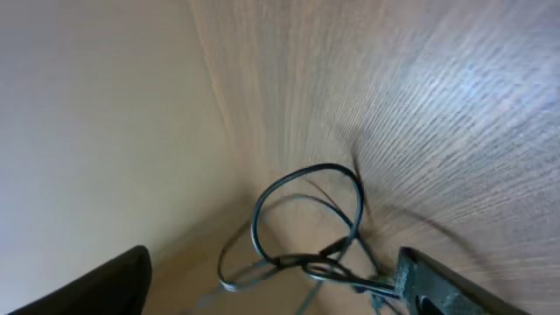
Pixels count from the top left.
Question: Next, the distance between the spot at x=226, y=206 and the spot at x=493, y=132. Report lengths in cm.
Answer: 99.2 cm

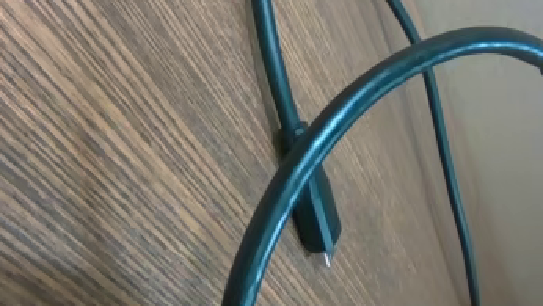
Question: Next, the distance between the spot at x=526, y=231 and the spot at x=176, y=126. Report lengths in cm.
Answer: 45.3 cm

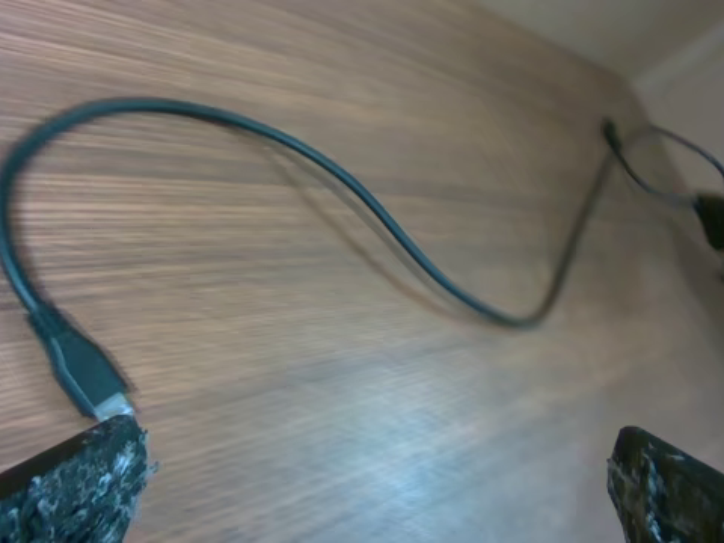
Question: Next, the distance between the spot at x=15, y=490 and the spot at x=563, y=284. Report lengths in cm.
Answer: 37.0 cm

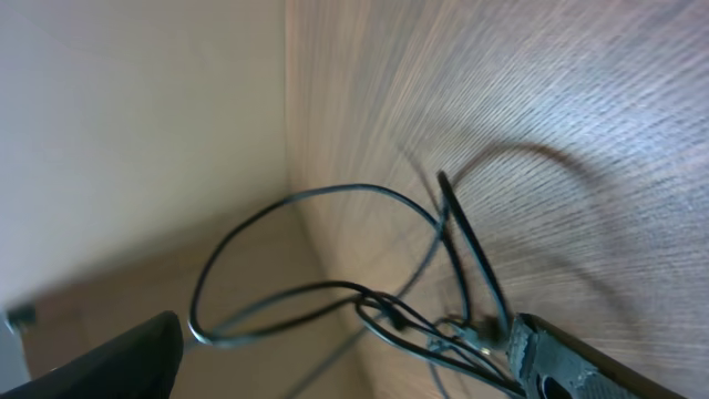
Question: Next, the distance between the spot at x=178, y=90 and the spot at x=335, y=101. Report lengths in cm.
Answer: 25.9 cm

